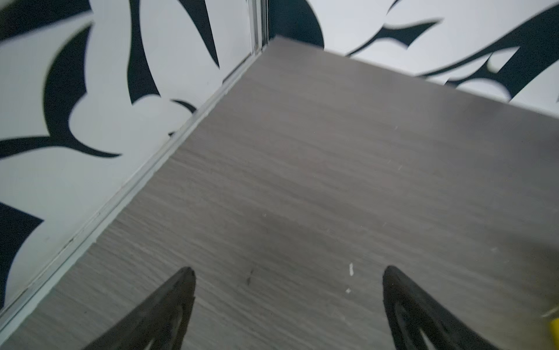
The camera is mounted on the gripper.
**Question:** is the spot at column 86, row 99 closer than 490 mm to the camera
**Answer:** yep

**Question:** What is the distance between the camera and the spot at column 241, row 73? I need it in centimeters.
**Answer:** 42.0 cm

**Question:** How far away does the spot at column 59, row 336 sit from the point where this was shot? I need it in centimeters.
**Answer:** 16.2 cm

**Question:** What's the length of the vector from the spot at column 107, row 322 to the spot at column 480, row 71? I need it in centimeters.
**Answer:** 64.7 cm

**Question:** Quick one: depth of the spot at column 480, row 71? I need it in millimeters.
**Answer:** 376 mm

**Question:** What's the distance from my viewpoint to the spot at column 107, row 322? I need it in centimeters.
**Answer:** 16.6 cm

